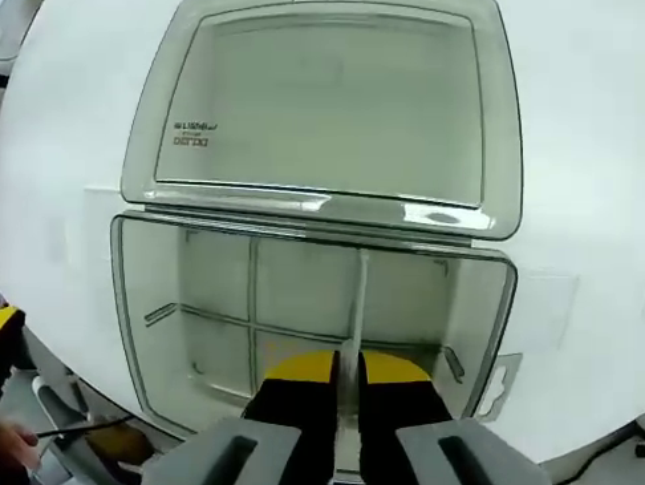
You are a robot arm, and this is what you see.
(1) How far does the small printed label at pixel [191, 132] lie from the point of view of this shot? Round it. Spell it out.
Solution: eleven centimetres
(2) Which is farther from the spot the photo was taken from, the spot at pixel [199, 253] or the spot at pixel [348, 120]?
Solution: the spot at pixel [199, 253]
(3) How far is the spot at pixel [400, 35] from me, looking through this camera? Round it. Spell it out.
Solution: ten centimetres
(4) the depth at the spot at pixel [539, 283]? Round it. Spell it out.
Solution: twelve centimetres
(5) From where this photo was taken, how far away is the spot at pixel [329, 71]? Round it. Spell it out.
Solution: ten centimetres
(6) How far back from the lens is the spot at pixel [248, 129]? Round it. Spell it out.
Solution: eleven centimetres
(7) Can you estimate how far the small printed label at pixel [191, 132] is from the spot at pixel [400, 35]? Round it. Spell it out.
Solution: ten centimetres
(8) Find the distance between the spot at pixel [299, 148] and the camera. Round it. Spell it out.
Solution: eleven centimetres
